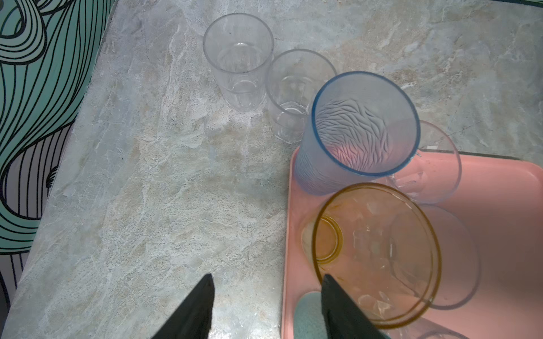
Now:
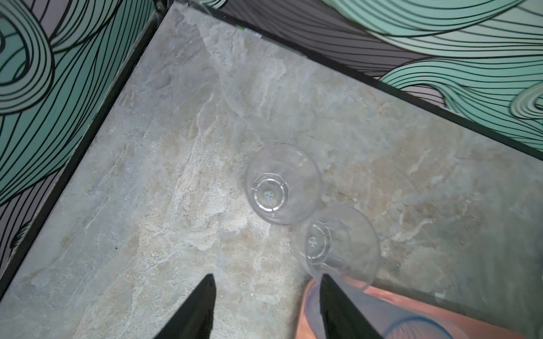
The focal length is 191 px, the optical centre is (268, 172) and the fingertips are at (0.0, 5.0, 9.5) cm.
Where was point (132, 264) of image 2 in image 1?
[138, 168]
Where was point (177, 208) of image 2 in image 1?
[166, 119]
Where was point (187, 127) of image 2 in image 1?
[162, 57]
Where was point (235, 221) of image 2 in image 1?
[218, 120]
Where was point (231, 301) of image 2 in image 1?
[226, 183]
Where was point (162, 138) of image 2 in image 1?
[143, 69]
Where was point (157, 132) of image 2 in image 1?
[138, 66]
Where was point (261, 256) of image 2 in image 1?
[247, 143]
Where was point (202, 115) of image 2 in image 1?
[173, 44]
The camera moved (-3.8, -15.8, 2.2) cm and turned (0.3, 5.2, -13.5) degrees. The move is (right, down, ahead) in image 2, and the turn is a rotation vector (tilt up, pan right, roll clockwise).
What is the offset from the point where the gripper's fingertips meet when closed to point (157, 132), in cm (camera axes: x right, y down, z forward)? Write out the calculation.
Match in image 1: (138, 66)
Lens distortion: small
Without the rotation = (138, 66) rotated by (-0.3, -5.2, 13.5) degrees = (143, 30)
Shift in y = 30 - 132 = -102 px
Pixels from centre = 30 - 172 = -142 px
Depth = (focal length * move down - pixels from centre * move ahead) / shift = (191 * (-15.8) - (-142) * 2.2) / (-102) = (-3017.8 - (-312.4)) / (-102) = -2705.4 / (-102) = 26.5 cm
Right of the camera ~ -15.3 cm
Down from the camera ~ -5.2 cm
Offset = (right, down, depth) - fingertips = (-15.3, -5.2, 26.5) - (0.0, 5.0, 9.5) = (-15.3, -10.2, 17.0) cm
If I closed now, would that point be between the fingertips? no
